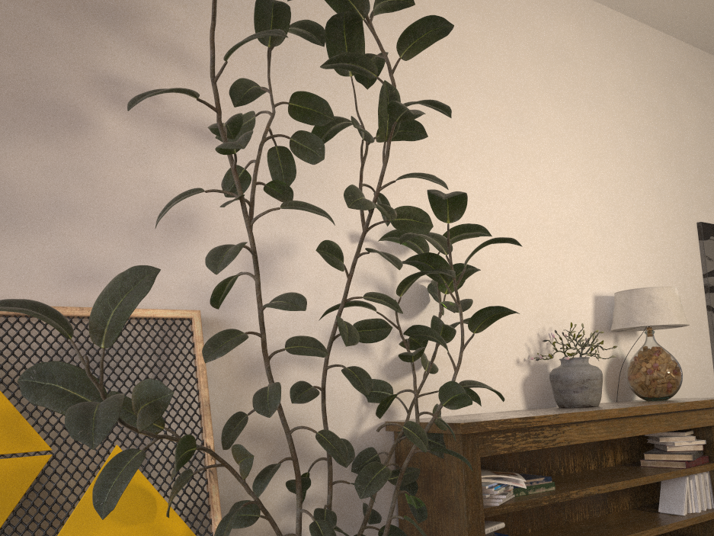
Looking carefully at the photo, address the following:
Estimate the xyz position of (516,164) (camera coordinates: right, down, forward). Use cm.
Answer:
(82, -53, 347)

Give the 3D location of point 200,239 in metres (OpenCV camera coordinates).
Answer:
(-0.56, -0.10, 2.43)

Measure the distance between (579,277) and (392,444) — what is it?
1.52m

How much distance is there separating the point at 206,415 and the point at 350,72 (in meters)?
1.23

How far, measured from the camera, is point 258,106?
2.67m

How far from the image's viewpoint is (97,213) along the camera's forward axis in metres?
2.25

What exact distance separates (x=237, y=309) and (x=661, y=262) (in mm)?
2804

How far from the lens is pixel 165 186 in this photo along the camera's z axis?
2.40m

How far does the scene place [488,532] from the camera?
2.59m

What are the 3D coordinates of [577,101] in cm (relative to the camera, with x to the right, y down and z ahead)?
(125, -94, 386)

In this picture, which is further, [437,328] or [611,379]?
[611,379]

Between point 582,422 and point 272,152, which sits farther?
point 582,422

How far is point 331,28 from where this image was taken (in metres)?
2.23

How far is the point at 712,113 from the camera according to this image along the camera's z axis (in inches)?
187

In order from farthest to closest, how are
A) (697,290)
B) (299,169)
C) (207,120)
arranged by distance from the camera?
(697,290) → (299,169) → (207,120)

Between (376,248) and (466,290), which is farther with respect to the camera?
(466,290)

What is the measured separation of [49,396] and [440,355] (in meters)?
1.75

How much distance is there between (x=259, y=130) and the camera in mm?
2650

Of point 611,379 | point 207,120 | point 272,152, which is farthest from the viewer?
point 611,379

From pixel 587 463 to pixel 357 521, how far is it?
1.38 m

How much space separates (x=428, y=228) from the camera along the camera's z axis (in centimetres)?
221

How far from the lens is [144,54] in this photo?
8.00 ft

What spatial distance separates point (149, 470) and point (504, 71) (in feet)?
8.52
